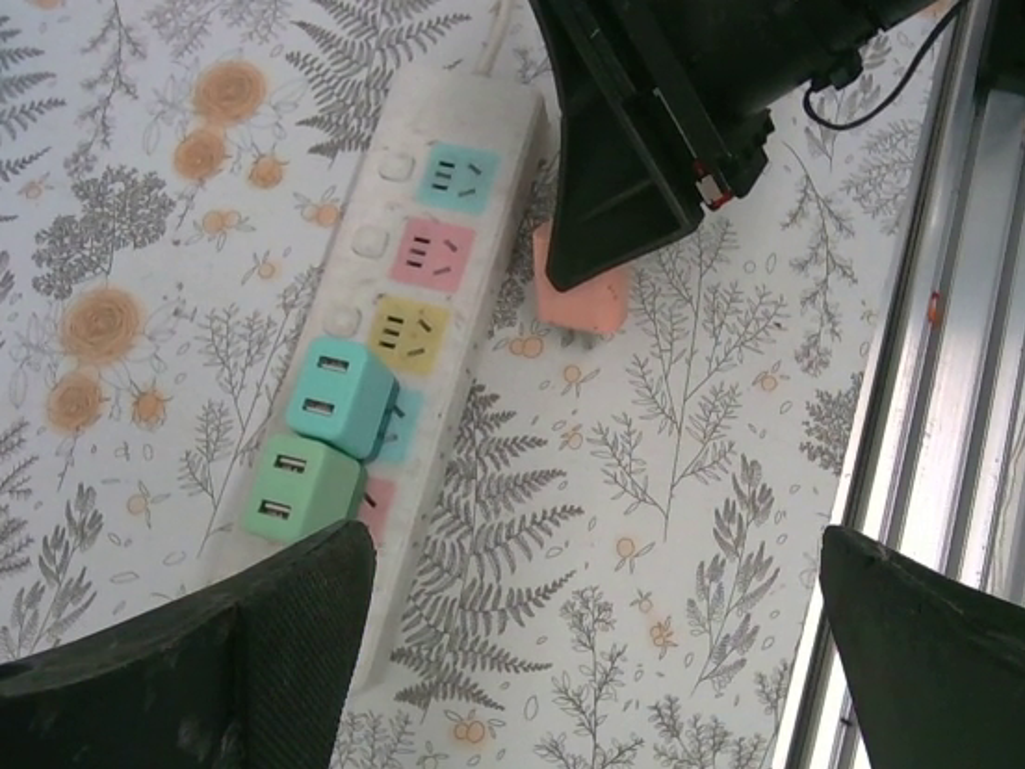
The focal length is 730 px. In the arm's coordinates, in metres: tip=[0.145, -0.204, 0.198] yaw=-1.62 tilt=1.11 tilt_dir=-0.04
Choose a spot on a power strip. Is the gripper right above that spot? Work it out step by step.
Power strip: at (387, 207)
Where the gripper would land: (611, 585)
Offset right in the picture: about -0.106 m
Offset up in the picture: about 0.178 m
Picture right, in the arm's axes = (cos(yaw), sin(yaw)) = (cos(-1.62), sin(-1.62)) = (-0.049, -0.999)
Picture up, in the arm's axes = (-sin(yaw), cos(yaw)) = (0.999, -0.049)
Move = offset right * picture right + offset up * picture up = -0.106 * (-0.049, -0.999) + 0.178 * (0.999, -0.049) = (0.183, 0.097) m
New position = tip + move = (0.145, -0.204) + (0.183, 0.097) = (0.328, -0.107) m
Length of the move = sqrt(0.183^2 + 0.097^2) = 0.207 m
Lined up (within 0.02 m)? 0.207 >= 0.02, so no
